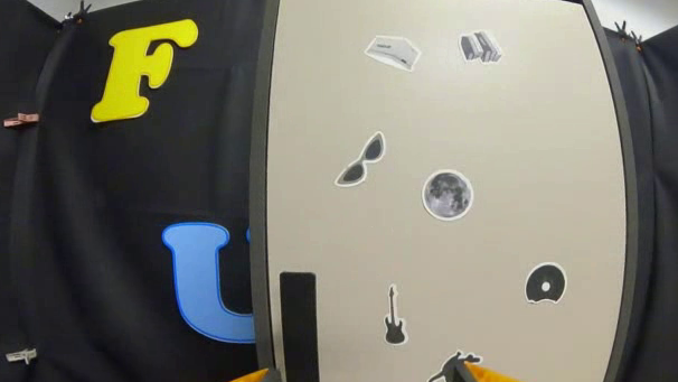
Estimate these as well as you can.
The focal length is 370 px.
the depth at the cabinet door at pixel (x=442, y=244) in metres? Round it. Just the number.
0.29

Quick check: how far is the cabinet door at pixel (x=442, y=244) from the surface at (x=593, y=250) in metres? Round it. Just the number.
0.15

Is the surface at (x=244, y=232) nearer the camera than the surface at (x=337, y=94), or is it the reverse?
surface at (x=337, y=94)

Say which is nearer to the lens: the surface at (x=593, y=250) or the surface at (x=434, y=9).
surface at (x=593, y=250)

